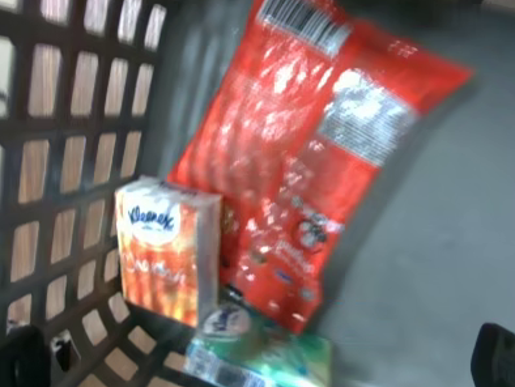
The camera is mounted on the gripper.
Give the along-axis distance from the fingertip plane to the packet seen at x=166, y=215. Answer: 11.3 cm.
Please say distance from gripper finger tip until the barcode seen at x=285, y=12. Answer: 15.5 cm.
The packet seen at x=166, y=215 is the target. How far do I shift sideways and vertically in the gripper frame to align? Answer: 4.6 cm left, 2.7 cm down.
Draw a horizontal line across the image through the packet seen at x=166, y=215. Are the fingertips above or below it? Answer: Below.
